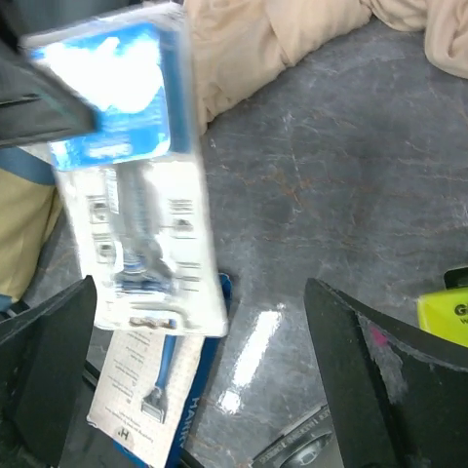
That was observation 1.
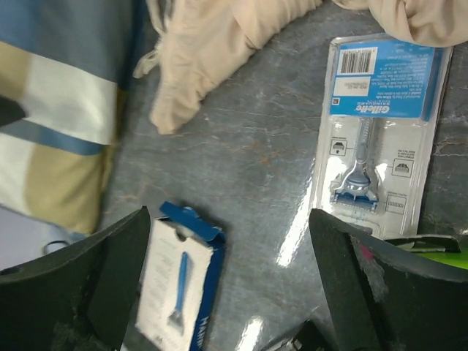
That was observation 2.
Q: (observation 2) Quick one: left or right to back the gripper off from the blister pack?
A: left
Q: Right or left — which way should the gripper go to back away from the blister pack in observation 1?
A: right
